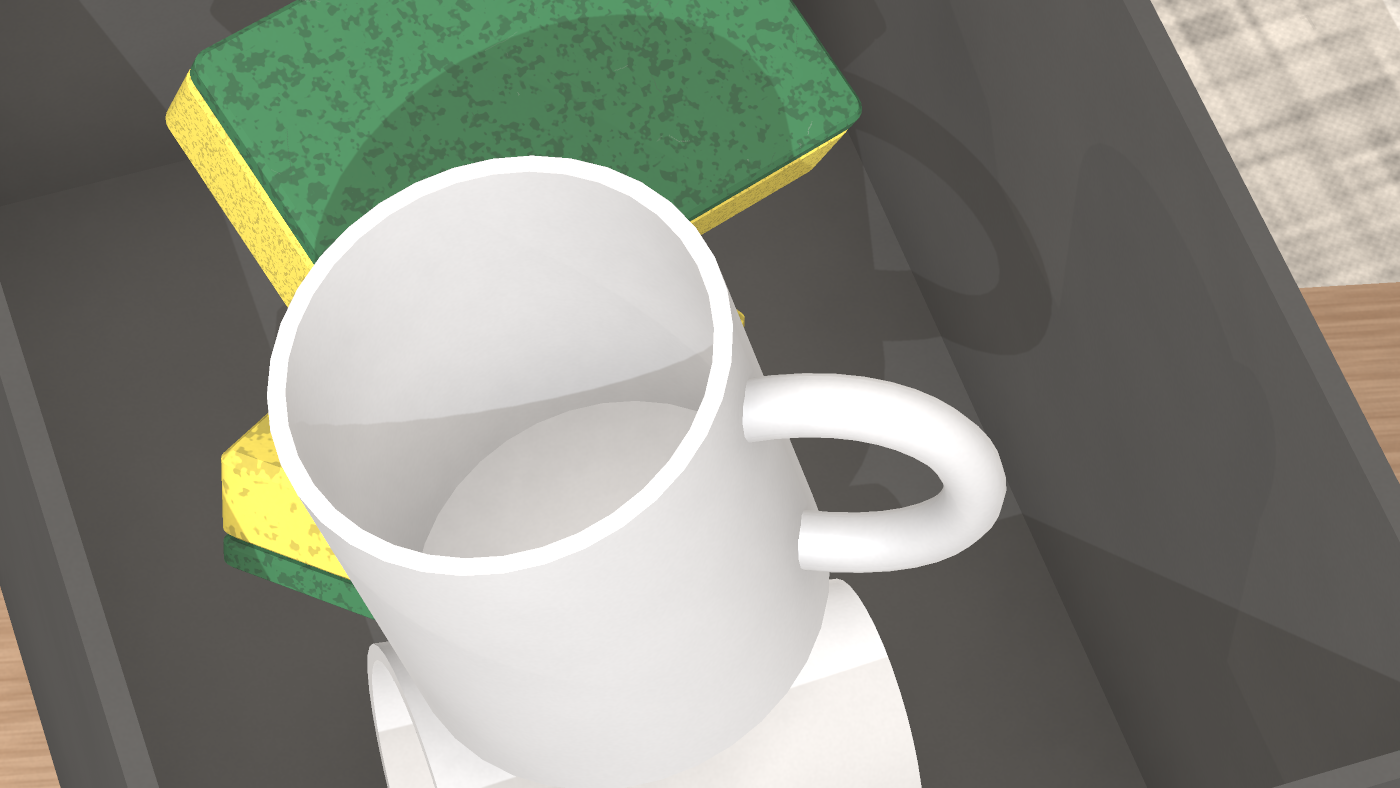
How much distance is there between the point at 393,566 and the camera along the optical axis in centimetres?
68.3

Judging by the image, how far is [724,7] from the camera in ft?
2.688

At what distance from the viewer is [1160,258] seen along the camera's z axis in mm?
765

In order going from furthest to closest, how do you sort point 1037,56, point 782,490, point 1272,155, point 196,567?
point 1272,155, point 196,567, point 1037,56, point 782,490

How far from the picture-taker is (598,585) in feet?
2.253

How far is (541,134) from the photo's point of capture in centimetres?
80.0

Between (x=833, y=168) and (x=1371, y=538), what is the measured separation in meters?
0.260

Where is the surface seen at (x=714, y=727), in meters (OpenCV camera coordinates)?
(0.002, 0.055, 0.737)

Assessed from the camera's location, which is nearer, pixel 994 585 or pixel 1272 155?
pixel 994 585

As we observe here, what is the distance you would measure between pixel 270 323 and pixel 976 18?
0.554ft

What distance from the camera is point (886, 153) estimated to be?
91.8 centimetres

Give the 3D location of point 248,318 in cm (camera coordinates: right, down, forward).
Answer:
(-9.2, -1.5, 91.2)

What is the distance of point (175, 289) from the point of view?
916mm

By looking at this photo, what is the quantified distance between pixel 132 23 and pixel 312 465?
21.1 centimetres

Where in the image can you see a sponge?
(500,88)

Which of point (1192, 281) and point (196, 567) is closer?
point (1192, 281)

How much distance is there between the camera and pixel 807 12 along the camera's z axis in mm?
950

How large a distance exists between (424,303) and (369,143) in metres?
0.062
